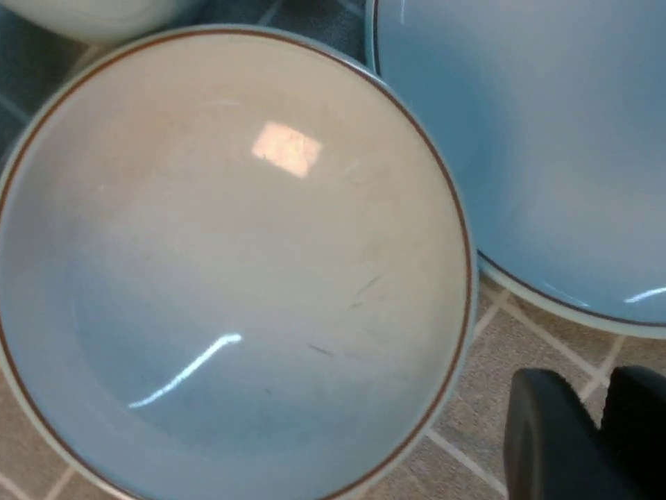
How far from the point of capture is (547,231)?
195 mm

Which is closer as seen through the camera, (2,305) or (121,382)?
(2,305)

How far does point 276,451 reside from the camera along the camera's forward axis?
0.184 m

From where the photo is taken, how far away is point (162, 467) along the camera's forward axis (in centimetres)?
17.3

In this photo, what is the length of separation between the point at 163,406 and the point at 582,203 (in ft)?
0.470

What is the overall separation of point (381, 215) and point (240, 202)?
46 mm

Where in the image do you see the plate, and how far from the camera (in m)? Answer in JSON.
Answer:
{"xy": [583, 152], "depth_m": 0.200}

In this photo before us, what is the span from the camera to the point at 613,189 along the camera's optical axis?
0.198 m

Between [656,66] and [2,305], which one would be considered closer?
[2,305]

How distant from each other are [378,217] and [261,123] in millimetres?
46

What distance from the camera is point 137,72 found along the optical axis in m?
0.172

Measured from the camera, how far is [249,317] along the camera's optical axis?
20.2 cm

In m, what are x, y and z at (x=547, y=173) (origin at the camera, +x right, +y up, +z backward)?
(0.067, 0.024, -0.198)

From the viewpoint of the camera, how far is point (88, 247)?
0.194m

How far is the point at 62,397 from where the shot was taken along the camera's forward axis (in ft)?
0.560

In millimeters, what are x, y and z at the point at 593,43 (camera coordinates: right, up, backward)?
(84, 66, -203)

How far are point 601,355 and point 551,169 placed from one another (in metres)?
0.062

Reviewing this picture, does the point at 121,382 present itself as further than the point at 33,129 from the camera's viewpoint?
Yes
